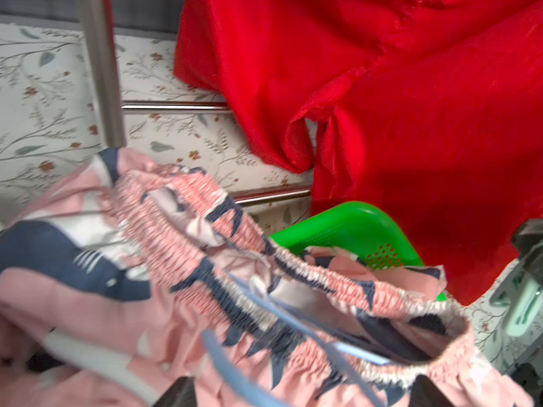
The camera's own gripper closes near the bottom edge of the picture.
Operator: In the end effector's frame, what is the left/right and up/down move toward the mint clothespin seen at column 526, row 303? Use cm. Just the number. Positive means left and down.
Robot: [-13.0, 3.0]
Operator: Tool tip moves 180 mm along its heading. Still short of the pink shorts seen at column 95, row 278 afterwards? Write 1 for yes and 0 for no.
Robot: 0
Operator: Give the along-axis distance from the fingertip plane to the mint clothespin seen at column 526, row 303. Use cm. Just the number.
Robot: 7.2
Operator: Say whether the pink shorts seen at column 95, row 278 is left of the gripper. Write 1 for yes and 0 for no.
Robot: 1
